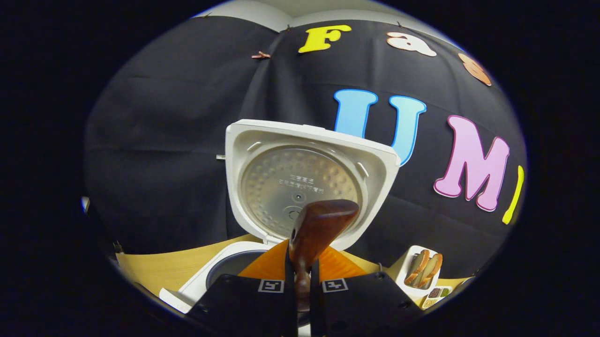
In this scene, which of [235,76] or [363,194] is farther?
[235,76]

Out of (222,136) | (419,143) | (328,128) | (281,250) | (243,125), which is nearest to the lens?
(281,250)

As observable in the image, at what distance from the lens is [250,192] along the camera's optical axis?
230mm

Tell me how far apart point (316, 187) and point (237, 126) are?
0.462ft

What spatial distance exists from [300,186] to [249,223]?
0.451 feet

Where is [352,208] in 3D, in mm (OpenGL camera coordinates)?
(27, -22, -75)

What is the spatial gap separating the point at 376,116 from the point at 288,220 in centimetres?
43.6

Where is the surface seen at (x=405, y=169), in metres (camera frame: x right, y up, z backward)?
(0.324, 0.008, -0.388)

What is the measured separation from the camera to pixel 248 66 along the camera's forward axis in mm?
550

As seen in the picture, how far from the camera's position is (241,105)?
642mm

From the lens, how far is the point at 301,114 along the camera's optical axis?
543 millimetres

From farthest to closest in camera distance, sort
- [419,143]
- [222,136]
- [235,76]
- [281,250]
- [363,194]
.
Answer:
1. [222,136]
2. [235,76]
3. [419,143]
4. [363,194]
5. [281,250]

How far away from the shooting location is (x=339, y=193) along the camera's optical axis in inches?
8.09

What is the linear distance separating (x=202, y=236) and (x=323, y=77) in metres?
1.136

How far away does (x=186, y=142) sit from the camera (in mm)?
632

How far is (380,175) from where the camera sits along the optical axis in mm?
180

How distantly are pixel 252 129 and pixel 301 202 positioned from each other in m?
0.134

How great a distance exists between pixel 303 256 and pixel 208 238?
3.246 feet

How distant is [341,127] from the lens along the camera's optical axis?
48.7cm

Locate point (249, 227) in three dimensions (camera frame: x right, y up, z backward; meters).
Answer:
(-0.100, -0.123, -0.261)

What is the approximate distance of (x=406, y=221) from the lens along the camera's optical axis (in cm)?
38.9

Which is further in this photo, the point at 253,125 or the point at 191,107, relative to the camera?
the point at 191,107

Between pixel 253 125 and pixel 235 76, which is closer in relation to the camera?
pixel 253 125
